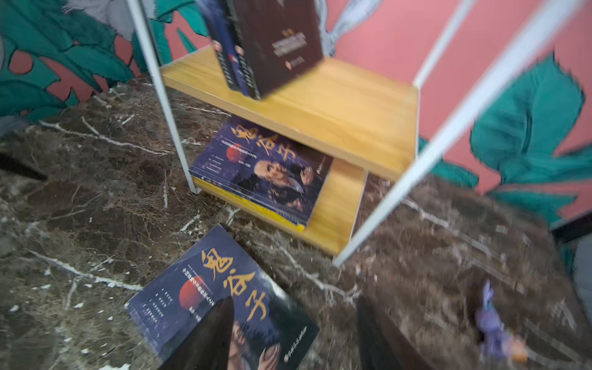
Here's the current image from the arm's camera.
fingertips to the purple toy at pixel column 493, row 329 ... 0.38 m.
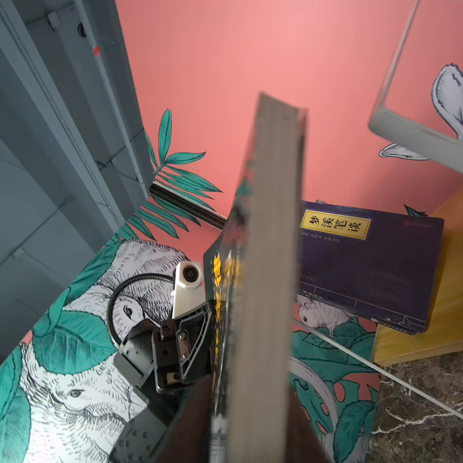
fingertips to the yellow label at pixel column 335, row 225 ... 0.30 m.
